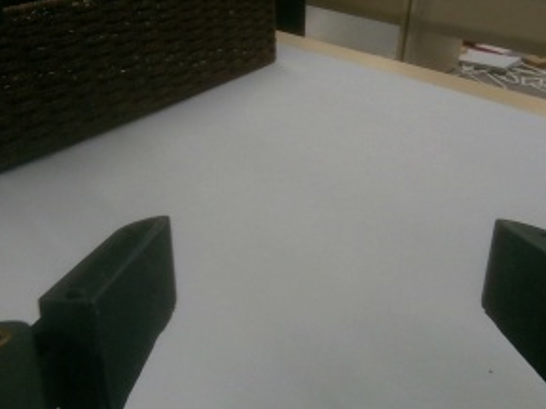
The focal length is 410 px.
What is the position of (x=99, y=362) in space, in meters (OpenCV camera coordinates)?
(-0.028, 0.026, 0.068)

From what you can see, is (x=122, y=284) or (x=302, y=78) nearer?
(x=122, y=284)

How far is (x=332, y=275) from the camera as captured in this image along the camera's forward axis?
0.857 ft

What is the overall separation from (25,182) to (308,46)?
1.406 ft

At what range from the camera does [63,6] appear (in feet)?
1.144

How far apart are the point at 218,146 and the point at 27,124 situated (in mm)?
164

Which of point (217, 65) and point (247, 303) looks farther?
point (217, 65)

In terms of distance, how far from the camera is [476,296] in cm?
24.0

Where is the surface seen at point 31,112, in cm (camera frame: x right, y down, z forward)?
(-20.7, -7.9, 36.3)

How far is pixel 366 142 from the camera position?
38.5cm

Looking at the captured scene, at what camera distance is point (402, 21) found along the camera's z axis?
1680 millimetres

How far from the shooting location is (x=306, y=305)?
0.244m

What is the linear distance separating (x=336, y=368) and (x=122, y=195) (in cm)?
22.0

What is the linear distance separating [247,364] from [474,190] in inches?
8.83

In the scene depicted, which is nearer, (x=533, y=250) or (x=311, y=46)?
(x=533, y=250)

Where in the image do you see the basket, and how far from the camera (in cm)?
[93,63], 38.4 cm

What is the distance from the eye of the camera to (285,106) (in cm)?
45.0

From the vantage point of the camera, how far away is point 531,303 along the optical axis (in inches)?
3.21
